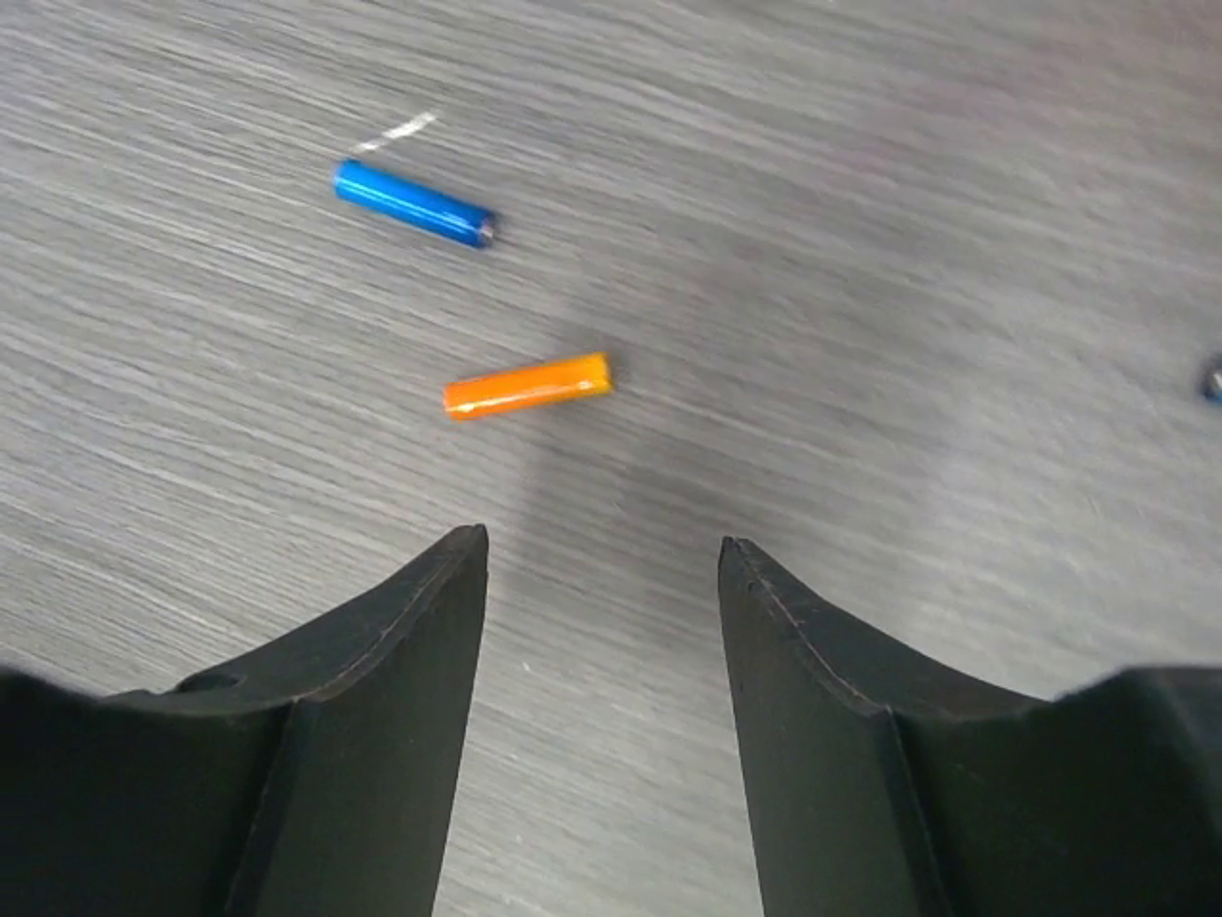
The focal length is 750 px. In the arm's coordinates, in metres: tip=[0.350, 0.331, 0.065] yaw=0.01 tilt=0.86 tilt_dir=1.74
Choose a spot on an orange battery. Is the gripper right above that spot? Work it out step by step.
Orange battery: at (583, 377)
Spot straight below the gripper: (633, 523)
Error right in the picture: about -0.013 m
Error up in the picture: about 0.037 m
Picture right, in the arm's axes = (cos(yaw), sin(yaw)) = (cos(0.01), sin(0.01)) = (1.000, 0.010)
Picture up, in the arm's axes = (-sin(yaw), cos(yaw)) = (-0.010, 1.000)
Move = error right * picture right + error up * picture up = -0.013 * (1.000, 0.010) + 0.037 * (-0.010, 1.000) = (-0.013, 0.037) m
New position = tip + move = (0.350, 0.331) + (-0.013, 0.037) = (0.337, 0.368) m
Length of the move = sqrt((-0.013)^2 + 0.037^2) = 0.039 m
Lined up (within 0.02 m)? 0.039 >= 0.02, so no
